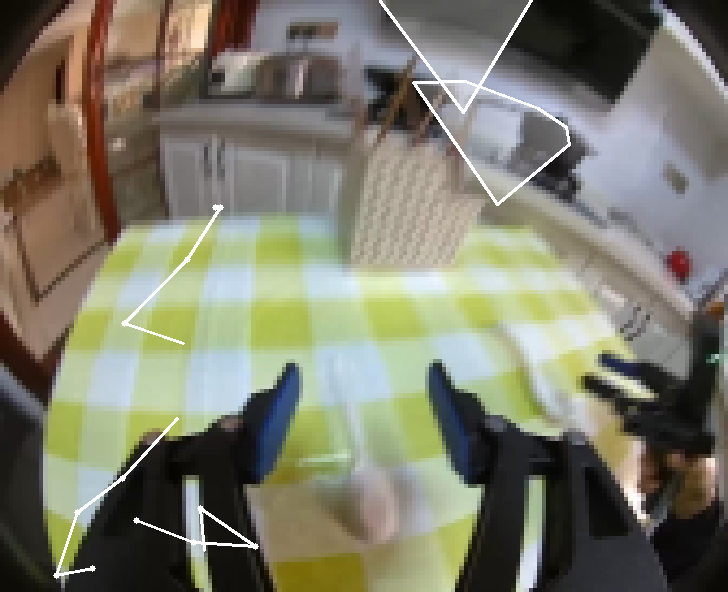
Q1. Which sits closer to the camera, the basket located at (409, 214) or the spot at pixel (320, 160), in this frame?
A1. the basket located at (409, 214)

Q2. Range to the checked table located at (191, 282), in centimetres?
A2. ~26.3 cm

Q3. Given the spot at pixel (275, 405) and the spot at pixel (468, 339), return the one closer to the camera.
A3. the spot at pixel (275, 405)

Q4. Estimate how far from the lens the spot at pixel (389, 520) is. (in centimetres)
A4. ~14.5 cm

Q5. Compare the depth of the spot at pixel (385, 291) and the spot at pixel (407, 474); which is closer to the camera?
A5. the spot at pixel (407, 474)

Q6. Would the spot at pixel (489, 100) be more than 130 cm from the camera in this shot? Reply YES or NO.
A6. NO

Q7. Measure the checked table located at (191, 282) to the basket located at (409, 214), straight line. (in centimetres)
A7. ~24.5 cm

